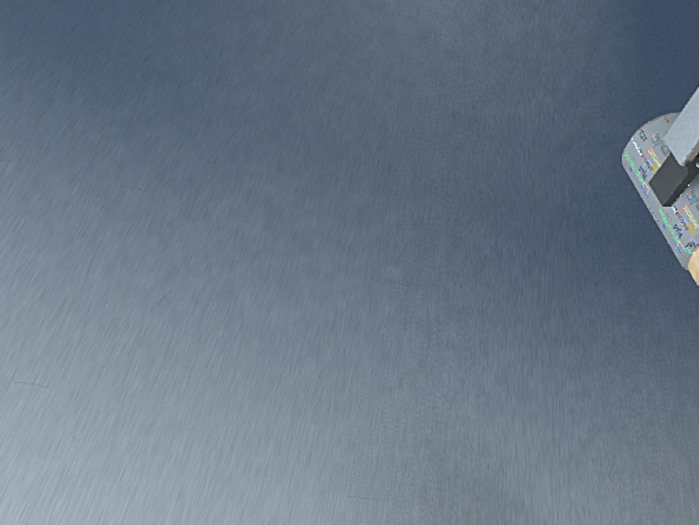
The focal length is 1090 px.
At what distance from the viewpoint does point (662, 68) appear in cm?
152.4

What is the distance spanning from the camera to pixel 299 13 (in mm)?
1295

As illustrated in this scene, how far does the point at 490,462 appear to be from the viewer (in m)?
0.855

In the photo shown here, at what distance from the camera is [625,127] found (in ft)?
4.447

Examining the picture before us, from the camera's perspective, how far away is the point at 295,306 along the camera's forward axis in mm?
913

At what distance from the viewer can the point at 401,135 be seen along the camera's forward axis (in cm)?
116.9

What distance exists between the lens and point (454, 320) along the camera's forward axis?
0.970 metres

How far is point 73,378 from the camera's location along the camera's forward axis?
2.547ft
